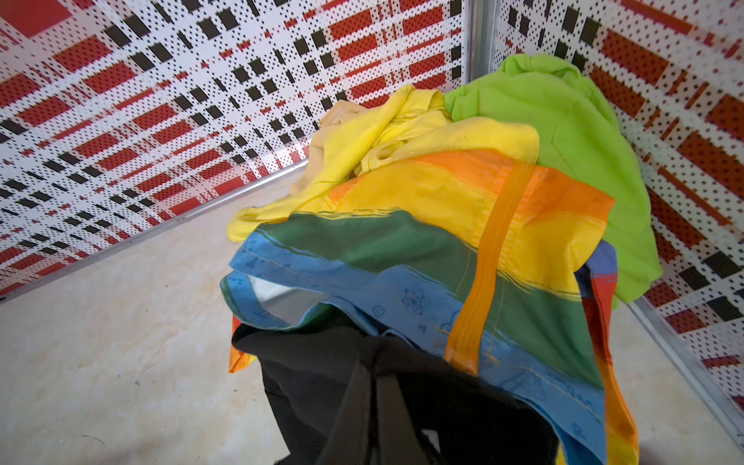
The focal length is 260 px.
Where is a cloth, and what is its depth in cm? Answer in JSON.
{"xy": [538, 91], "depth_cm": 29.6}
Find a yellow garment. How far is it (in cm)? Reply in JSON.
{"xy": [407, 128], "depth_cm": 38.8}
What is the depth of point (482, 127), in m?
0.257
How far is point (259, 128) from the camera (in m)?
0.511
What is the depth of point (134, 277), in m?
0.511
